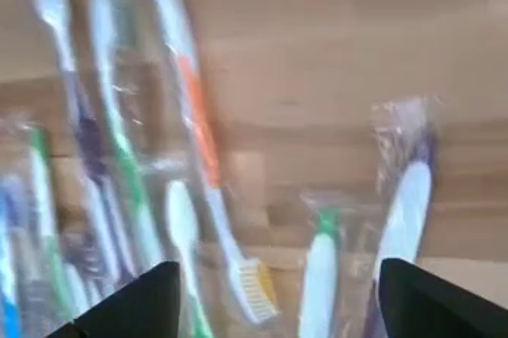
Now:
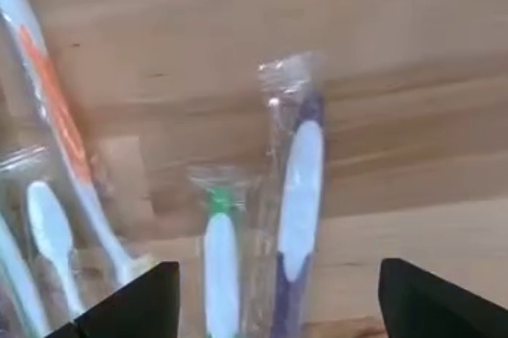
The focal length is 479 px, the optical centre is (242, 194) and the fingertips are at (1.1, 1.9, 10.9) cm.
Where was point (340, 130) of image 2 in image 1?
[456, 174]
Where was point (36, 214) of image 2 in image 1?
[172, 207]
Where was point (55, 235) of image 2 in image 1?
[183, 226]
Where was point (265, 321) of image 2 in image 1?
out of view
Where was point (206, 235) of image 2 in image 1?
[309, 250]
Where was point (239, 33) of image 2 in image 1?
[364, 73]
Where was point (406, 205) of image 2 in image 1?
out of view
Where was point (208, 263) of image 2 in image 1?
[308, 276]
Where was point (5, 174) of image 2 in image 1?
[154, 171]
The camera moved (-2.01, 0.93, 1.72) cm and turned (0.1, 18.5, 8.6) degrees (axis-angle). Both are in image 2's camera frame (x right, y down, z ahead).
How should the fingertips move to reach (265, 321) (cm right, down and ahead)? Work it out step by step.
Same point in image 1: out of view, so can't triangulate
Depth ≈ 19.6 cm
Right of the camera = (x − centre x) × depth / focal length = (265 − 242) × 19.6 / 479 = 0.9 cm
Down from the camera = (y − centre y) × depth / focal length = (321 − 194) × 19.6 / 479 = 5.2 cm
From the fingertips = (right, down, depth) − fingertips = (0.9, 5.2, 19.6) − (1.1, 1.9, 10.9) = (-0.2, 3.3, 8.7) cm
Between the fingers? no
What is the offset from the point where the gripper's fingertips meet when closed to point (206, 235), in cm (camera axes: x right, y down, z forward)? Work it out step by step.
Same point in image 1: (309, 250)
Lens distortion: small
With the camera's turn undone = (309, 250) rotated by (-0.1, -18.5, -8.6) degrees = (161, 252)
Shift in x = 161 − 206 = -45 px
Pixels from centre = 161 − 242 = -81 px
Depth = (focal length × move right − pixels from centre × move ahead) / shift = (479 × (-2.01) − (-81) × 1.72) / (-45) = (-962.79 − (-139.32)) / (-45) = -823.47 / (-45) = 18.3 cm
Right of the camera = (x − centre x) × depth / focal length = (206 − 242) × 18.3 / 479 = -1.4 cm
Down from the camera = (y − centre y) × depth / focal length = (235 − 194) × 18.3 / 479 = 1.6 cm
From the fingertips = (right, down, depth) − fingertips = (-1.4, 1.6, 18.3) − (1.1, 1.9, 10.9) = (-2.5, -0.3, 7.4) cm
Between the fingers? no
